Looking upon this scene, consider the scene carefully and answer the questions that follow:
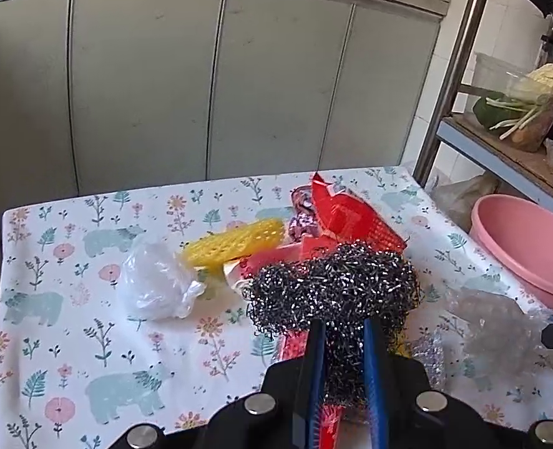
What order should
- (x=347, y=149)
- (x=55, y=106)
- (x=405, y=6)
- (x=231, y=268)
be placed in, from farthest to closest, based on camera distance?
(x=347, y=149) → (x=405, y=6) → (x=55, y=106) → (x=231, y=268)

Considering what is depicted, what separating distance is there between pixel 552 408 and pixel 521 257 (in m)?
0.382

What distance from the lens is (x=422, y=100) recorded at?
1284mm

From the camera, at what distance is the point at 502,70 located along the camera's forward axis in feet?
1.986

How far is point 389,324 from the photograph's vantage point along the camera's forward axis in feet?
0.417

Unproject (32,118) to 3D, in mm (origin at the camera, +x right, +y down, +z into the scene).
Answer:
(-648, -272, 827)

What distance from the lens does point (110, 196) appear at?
39.1 cm

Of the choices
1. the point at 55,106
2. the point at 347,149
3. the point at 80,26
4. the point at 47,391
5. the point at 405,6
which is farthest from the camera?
the point at 347,149

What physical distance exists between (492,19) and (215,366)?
1.231 metres

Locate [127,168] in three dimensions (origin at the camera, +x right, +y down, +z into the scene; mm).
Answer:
(-431, -160, 1037)

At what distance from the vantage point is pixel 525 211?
0.516 m

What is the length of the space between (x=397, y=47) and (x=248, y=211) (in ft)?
3.308

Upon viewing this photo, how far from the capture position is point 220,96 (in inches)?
40.40

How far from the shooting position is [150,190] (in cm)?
41.0

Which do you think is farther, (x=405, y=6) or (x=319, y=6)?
(x=405, y=6)

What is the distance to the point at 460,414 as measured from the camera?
6.5 centimetres

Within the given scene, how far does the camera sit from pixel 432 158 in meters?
0.811

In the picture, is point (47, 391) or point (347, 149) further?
point (347, 149)

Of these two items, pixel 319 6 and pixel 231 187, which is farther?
pixel 319 6

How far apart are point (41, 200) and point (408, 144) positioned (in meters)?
1.287

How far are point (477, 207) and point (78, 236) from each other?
1.593 feet

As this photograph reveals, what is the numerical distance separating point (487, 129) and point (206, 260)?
642mm

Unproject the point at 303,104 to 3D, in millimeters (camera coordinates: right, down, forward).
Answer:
(76, -370, 1144)
